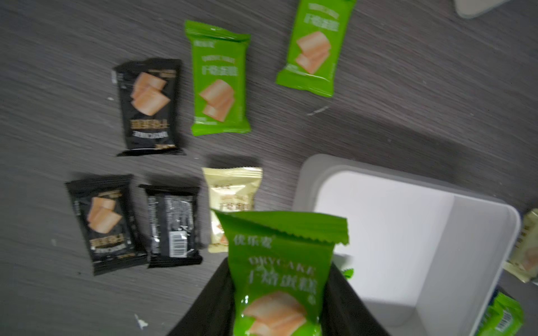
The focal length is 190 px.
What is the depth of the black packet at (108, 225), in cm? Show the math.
Actual span ≈ 8.6 cm
Opposite edges: (97, 177), (119, 269)
Span in pixels = sqrt((119 - 97)^2 + (269 - 177)^2) = 95 px
Distance = focal length * actual span / span in pixels = 190 * 8.6 / 95 = 17.2 cm
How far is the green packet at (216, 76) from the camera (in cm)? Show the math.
Actual span ≈ 4.3 cm
Opposite edges: (193, 78), (245, 75)
Span in pixels = sqrt((245 - 193)^2 + (78 - 75)^2) = 52 px
Distance = focal length * actual span / span in pixels = 190 * 4.3 / 52 = 15.7 cm
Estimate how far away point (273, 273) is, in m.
0.07
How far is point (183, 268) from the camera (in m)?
0.20
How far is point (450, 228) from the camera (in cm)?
21.7
